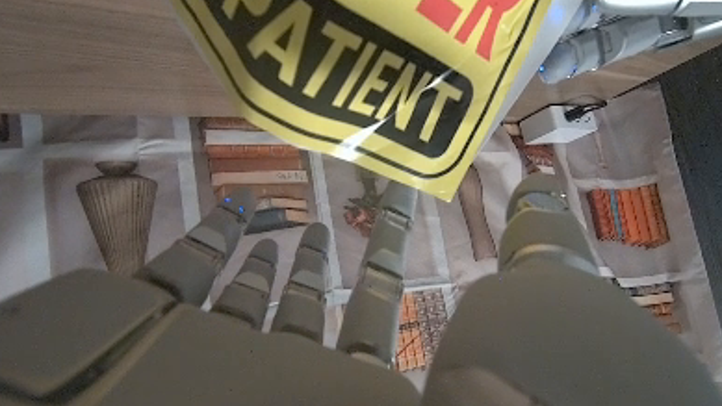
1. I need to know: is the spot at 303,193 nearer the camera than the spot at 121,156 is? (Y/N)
N.
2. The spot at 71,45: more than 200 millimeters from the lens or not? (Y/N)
Y.
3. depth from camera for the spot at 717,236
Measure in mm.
1626 millimeters.
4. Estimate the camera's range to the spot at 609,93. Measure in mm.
819 millimeters.
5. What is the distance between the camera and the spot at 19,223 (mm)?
401 millimeters.
